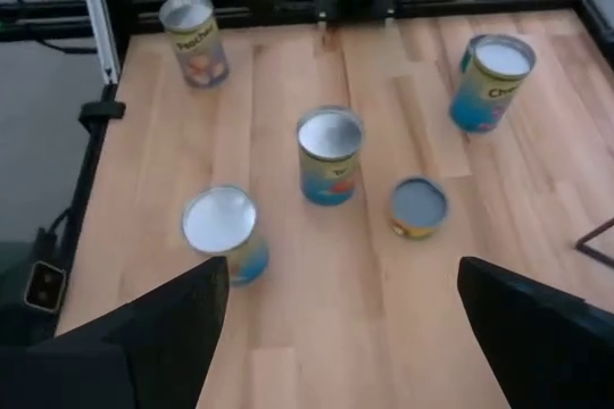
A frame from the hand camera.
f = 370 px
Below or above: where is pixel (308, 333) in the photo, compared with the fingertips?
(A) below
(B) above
A
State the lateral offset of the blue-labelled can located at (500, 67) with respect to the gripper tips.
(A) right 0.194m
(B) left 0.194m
A
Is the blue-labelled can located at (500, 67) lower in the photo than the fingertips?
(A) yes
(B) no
B
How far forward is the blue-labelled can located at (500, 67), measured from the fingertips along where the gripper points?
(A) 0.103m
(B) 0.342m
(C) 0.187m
B
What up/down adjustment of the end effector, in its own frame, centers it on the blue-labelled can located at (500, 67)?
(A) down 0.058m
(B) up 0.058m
B
